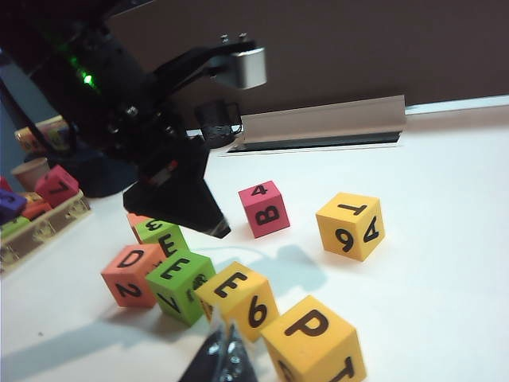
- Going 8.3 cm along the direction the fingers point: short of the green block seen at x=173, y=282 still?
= yes
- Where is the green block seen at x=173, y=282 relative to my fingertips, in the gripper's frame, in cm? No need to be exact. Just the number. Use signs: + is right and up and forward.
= -8, -18, 19
